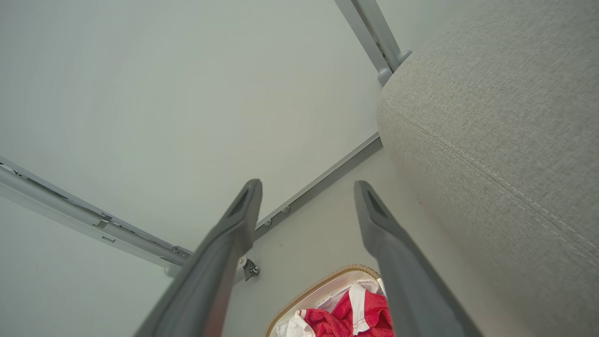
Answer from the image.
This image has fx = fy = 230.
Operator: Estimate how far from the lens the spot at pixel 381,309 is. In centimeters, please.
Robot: 36.9 centimeters
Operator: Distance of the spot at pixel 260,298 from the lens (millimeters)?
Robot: 756 millimeters
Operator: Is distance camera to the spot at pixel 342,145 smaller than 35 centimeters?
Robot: no
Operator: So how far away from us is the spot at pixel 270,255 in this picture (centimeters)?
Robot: 85.0 centimeters
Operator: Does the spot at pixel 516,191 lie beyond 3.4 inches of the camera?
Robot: yes
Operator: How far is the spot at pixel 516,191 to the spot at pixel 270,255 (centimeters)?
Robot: 79.0 centimeters
